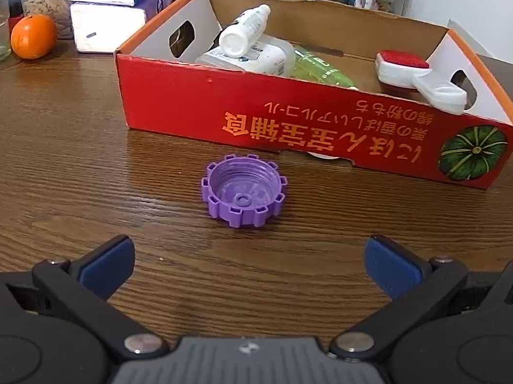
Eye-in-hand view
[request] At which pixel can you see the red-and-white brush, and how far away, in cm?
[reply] x=417, y=69, 30.8 centimetres
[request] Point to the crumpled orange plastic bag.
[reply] No crumpled orange plastic bag in this image
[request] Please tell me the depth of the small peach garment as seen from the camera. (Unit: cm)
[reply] Not visible
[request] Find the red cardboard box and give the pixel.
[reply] x=300, y=135
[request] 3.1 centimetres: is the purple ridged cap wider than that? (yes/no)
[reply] Yes
